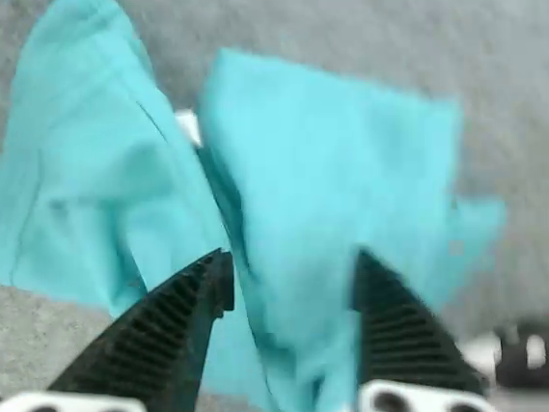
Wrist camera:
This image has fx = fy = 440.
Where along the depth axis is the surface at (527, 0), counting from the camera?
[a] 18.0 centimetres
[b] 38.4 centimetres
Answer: a
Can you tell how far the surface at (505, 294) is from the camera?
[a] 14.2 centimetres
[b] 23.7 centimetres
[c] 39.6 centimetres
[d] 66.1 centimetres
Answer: b
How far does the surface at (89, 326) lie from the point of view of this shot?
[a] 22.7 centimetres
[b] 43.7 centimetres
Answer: a
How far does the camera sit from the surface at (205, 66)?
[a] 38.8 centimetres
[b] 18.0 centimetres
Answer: b
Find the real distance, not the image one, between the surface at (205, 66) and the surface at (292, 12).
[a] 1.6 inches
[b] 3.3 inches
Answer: a
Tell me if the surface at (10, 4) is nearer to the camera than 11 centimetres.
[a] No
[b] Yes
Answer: a
